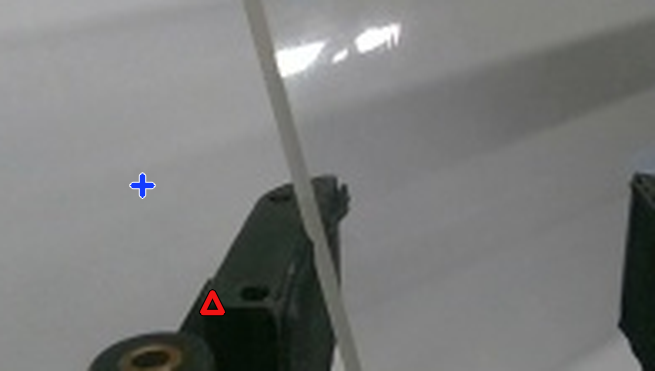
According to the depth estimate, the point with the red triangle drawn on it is 74 millimetres from the camera.
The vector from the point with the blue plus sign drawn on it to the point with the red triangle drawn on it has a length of 122 millimetres.
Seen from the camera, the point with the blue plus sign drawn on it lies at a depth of 191 millimetres.
